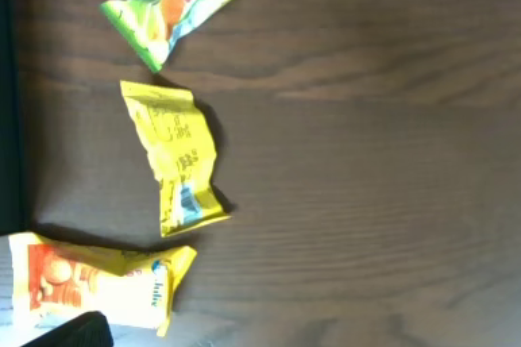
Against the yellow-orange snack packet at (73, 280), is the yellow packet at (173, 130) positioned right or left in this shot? Right
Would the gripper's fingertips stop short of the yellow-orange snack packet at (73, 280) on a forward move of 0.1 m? Yes
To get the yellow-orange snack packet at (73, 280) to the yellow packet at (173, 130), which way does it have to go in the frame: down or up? Up
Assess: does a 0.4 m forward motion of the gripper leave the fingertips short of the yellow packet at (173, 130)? No
